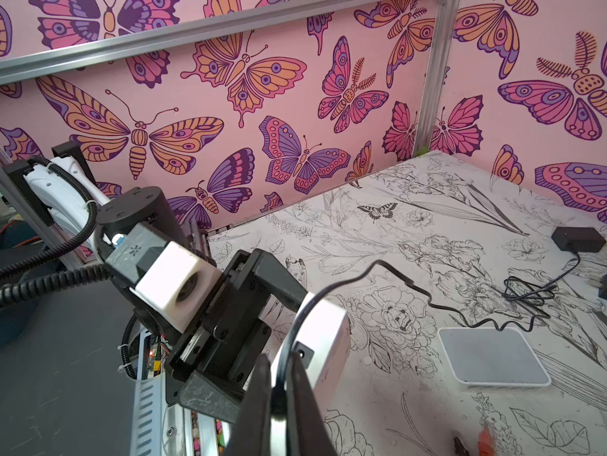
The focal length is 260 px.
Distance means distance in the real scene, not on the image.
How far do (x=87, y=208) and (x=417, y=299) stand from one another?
0.489 metres

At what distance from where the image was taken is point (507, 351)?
36.0 cm

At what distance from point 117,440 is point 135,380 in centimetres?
7.0

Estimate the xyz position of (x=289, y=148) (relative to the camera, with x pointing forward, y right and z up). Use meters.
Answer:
(0.670, -0.041, 0.197)

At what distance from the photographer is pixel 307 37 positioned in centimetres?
55.5

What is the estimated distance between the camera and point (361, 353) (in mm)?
389

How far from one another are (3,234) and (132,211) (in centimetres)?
74.8

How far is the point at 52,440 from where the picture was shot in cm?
32.1

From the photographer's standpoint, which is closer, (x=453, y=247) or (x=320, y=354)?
(x=320, y=354)

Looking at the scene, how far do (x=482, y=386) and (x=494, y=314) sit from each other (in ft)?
0.378

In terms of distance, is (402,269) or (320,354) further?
(402,269)

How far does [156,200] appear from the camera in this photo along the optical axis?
0.207 meters

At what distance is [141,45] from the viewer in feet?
1.387

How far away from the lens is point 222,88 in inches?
20.87

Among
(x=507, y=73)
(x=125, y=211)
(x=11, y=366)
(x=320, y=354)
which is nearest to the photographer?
(x=320, y=354)

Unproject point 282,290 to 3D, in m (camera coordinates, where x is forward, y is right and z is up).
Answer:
(0.189, -0.017, -0.043)

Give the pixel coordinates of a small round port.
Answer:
(300, 352)

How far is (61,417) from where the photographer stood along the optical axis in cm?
34.0
